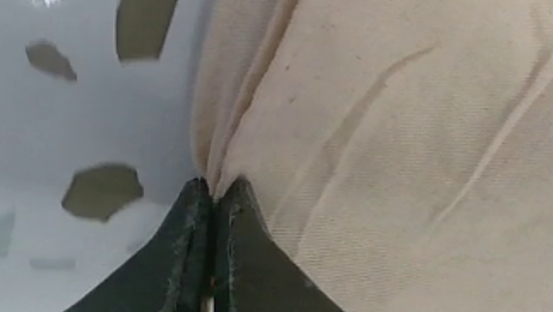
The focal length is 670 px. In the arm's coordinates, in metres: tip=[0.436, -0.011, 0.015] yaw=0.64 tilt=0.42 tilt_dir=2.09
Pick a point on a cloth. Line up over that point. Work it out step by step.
Cloth: pixel (497, 71)
Where the gripper would land: (222, 186)
Error right in the image ≈ 0.058 m
Error up in the image ≈ 0.027 m
Image right, in the arm's axes = (cos(yaw), sin(yaw)) = (cos(0.64), sin(0.64)) = (0.802, 0.597)
Image up, in the arm's axes = (-sin(yaw), cos(yaw)) = (-0.597, 0.802)
Move = error right × image right + error up × image up = 0.058 × (0.802, 0.597) + 0.027 × (-0.597, 0.802) = (0.030, 0.056) m
Target = tip + move = (0.436, -0.011) + (0.030, 0.056) = (0.466, 0.045) m
Length of the move = √(0.030² + 0.056²) = 0.064 m
Lined up to begin with (within 0.02 m)? 0.064 ≥ 0.02, so no
